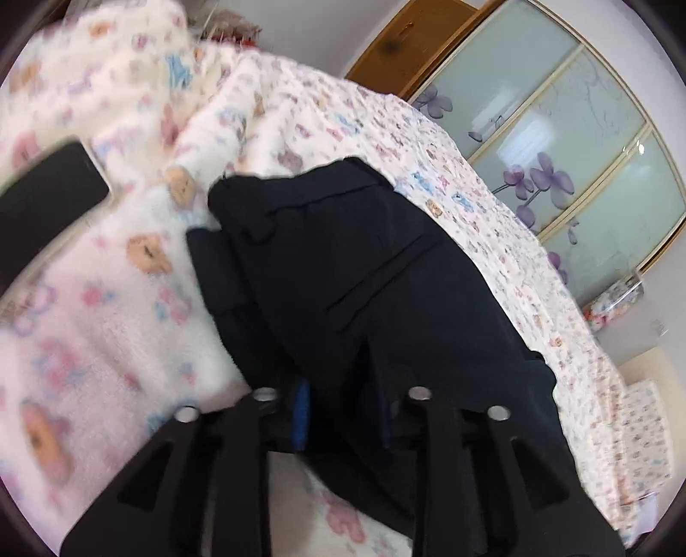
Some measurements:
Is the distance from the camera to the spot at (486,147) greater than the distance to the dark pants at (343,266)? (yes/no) yes
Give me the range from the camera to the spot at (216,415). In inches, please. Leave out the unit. 2.6
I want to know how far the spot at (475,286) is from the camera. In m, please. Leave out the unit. 0.199
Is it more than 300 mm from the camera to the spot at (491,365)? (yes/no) no
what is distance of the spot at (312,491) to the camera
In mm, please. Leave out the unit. 79
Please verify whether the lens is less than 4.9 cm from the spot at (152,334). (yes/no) no
